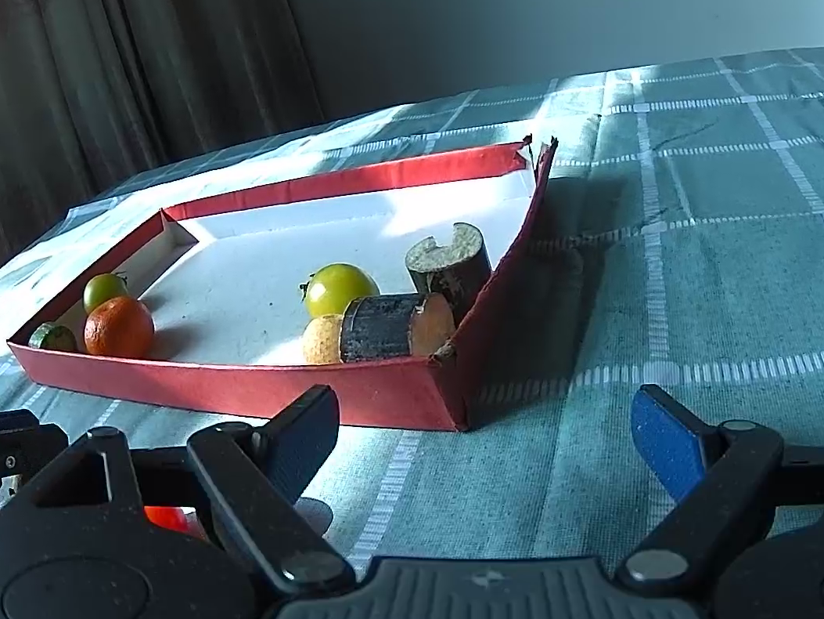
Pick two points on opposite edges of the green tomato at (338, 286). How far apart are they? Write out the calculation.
True size ≈ 3.1 cm
Edges: (305, 305), (364, 273)
Apparent size = √((364 - 305)² + (305 - 273)²) = 67 px
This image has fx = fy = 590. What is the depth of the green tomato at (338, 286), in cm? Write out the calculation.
Distance = focal length · true size / apparent size = 590 · 3.1 / 67 = 27.3 cm
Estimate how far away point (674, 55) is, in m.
1.02
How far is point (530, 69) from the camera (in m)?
1.16
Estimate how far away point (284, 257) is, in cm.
36.3
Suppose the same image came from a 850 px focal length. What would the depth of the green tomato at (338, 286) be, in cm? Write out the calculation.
Distance = focal length · true size / apparent size = 850 · 3.1 / 67 = 39.3 cm
